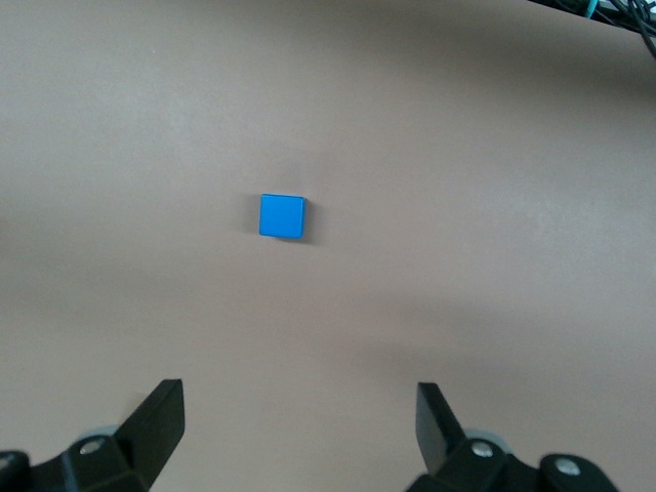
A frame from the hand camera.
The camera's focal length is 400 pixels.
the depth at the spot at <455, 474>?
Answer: Roughly 4 inches.
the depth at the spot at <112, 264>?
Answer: Roughly 21 inches.
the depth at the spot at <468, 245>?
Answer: Roughly 21 inches.
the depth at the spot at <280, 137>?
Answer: Roughly 20 inches.
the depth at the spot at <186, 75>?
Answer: Roughly 19 inches.
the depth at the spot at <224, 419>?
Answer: Roughly 22 inches.
